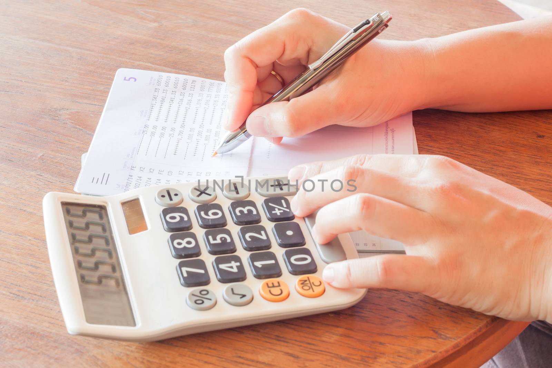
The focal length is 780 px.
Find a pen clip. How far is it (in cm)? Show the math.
Pixel: (345, 41)
Opposite edges: (309, 68), (379, 13)
Size in the image = √((379 − 309)² + (68 − 13)²) = 89 px
Physical size ≈ 4.5 cm
Distance = focal length × physical size ÷ size in the image = 780 × 4.5 ÷ 89 = 39.4 cm
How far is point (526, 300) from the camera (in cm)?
33.4
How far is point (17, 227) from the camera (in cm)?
35.4
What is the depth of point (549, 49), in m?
0.435
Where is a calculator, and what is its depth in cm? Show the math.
Pixel: (189, 258)
Opposite edges: (49, 258), (356, 256)
Size in the image = √((356 − 49)² + (258 − 256)²) = 307 px
Physical size ≈ 13.0 cm
Distance = focal length × physical size ÷ size in the image = 780 × 13.0 ÷ 307 = 33.0 cm
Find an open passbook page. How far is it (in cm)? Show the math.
Pixel: (193, 132)
Opposite edges: (94, 135), (411, 140)
Size in the image = √((411 − 94)² + (140 − 135)²) = 317 px
Physical size ≈ 16.7 cm
Distance = focal length × physical size ÷ size in the image = 780 × 16.7 ÷ 317 = 41.1 cm
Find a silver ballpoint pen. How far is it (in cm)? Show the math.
Pixel: (315, 71)
Opposite edges: (212, 154), (388, 13)
Size in the image = √((388 − 212)² + (154 − 13)²) = 226 px
Physical size ≈ 11.5 cm
Distance = focal length × physical size ÷ size in the image = 780 × 11.5 ÷ 226 = 39.7 cm
